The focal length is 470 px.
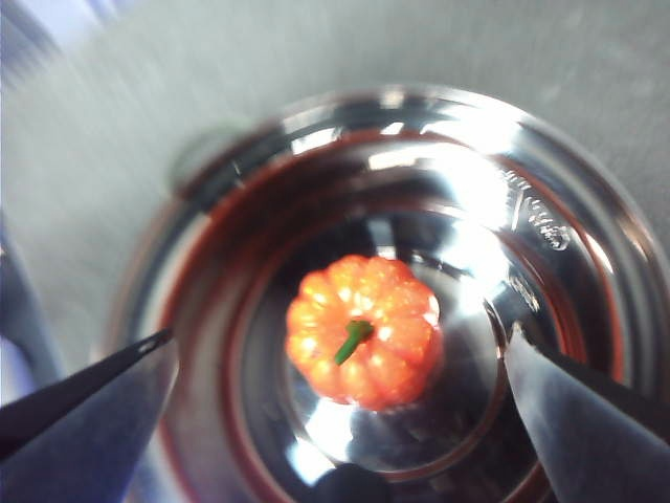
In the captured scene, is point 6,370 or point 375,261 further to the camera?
point 6,370

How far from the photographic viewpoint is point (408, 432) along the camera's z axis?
10.40 inches

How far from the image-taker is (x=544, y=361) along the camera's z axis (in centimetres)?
11.1

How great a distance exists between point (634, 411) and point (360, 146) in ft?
0.591

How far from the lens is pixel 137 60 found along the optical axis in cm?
51.3

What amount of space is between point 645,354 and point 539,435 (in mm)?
85

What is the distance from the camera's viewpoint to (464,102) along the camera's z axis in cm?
21.5

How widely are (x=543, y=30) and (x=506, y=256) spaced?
9.91 inches

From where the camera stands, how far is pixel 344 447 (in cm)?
27.0

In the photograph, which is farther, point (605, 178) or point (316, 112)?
point (316, 112)

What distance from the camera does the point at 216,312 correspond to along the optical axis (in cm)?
25.5

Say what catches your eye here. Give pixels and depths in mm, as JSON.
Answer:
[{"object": "pumpkin", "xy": [363, 330], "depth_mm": 215}]

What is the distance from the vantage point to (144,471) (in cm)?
20.5

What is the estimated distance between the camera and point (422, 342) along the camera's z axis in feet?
0.712

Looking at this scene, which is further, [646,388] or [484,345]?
[484,345]

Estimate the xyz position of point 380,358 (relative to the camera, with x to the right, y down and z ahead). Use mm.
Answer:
(17, 49, 214)

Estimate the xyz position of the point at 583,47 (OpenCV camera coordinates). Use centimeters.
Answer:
(19.5, -16.5, 38.5)

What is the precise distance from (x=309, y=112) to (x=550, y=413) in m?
0.176
